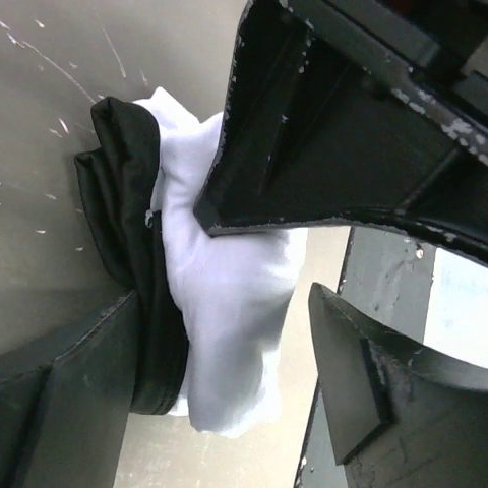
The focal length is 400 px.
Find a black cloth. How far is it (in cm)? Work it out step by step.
Pixel: (118, 173)
Edges: (110, 97), (154, 413)
Size in pixels = √((154 − 110)² + (413 − 97)²) = 319 px
Actual size ≈ 11.4 cm
Distance = focal length × actual size / size in pixels = 400 × 11.4 / 319 = 14.3 cm
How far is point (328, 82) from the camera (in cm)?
9.3
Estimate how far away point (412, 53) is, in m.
0.066
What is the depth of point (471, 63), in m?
0.067
